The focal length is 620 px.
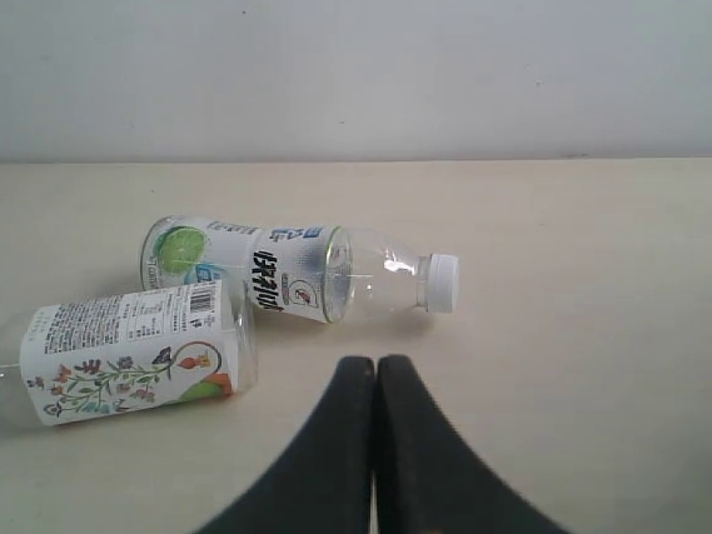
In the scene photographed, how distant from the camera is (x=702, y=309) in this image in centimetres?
43.8

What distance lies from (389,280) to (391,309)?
0.89 inches

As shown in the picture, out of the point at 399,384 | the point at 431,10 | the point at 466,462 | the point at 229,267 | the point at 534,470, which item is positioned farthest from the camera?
the point at 431,10

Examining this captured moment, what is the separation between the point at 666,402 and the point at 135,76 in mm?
586

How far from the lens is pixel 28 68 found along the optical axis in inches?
26.21

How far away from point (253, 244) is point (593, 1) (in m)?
0.41

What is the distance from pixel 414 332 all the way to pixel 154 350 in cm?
17.8

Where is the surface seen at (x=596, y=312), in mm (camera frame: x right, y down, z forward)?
(173, 32, 443)

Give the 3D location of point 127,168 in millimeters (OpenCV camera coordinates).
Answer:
(-258, -112, 702)

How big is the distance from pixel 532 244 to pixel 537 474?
0.23m

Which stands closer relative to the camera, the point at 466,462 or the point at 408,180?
the point at 466,462

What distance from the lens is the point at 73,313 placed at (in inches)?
14.15

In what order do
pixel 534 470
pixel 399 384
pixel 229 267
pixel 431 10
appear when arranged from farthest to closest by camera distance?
pixel 431 10 → pixel 229 267 → pixel 534 470 → pixel 399 384

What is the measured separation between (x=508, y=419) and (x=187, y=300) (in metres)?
0.20

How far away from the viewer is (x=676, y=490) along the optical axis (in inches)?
12.81

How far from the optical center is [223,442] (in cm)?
37.2

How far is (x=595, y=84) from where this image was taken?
2.057 ft

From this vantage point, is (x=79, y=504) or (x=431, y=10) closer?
(x=79, y=504)

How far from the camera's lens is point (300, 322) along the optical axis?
45.8 centimetres

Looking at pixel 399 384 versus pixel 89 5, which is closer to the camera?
pixel 399 384

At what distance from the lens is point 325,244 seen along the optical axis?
0.40 metres

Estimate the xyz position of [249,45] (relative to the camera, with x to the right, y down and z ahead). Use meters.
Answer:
(-0.110, -0.229, 0.631)

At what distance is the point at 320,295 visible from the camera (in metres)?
0.40
